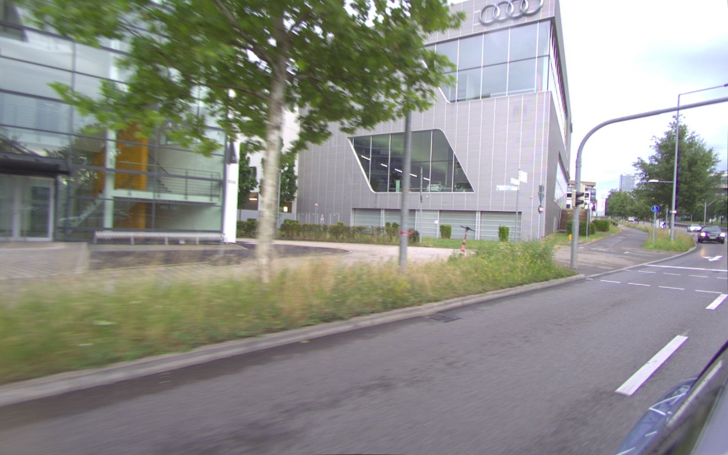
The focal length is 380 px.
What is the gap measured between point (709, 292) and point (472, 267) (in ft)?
18.5

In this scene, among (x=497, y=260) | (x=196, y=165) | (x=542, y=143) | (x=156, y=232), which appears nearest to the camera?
(x=497, y=260)

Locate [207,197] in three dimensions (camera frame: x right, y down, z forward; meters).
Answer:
(-7.16, -1.18, 17.84)

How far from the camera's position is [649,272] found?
13.3 meters

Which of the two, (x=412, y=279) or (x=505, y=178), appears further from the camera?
(x=505, y=178)

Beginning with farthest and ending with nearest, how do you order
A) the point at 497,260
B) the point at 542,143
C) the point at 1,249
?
the point at 542,143 > the point at 1,249 > the point at 497,260

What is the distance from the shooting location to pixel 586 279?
11.1 meters

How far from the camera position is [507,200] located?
1416 inches

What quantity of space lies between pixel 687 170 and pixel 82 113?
38.7 meters

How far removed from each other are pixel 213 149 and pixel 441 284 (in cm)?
584

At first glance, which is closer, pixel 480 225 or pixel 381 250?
pixel 381 250

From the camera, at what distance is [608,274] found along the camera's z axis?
1227cm

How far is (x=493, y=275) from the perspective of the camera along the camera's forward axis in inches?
355

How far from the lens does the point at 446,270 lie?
968 cm

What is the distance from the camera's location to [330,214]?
153ft

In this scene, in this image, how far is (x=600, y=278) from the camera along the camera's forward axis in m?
11.4

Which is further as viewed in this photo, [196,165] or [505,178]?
[505,178]

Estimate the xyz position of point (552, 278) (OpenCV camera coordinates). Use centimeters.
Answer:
(521, 144, 1014)

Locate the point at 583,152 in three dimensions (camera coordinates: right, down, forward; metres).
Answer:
(8.13, -2.46, 13.64)

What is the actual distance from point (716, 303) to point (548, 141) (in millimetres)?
29554

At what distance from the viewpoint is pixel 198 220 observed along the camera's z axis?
18.6 m

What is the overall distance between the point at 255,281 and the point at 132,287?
1700 mm

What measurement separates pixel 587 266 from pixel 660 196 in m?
25.1
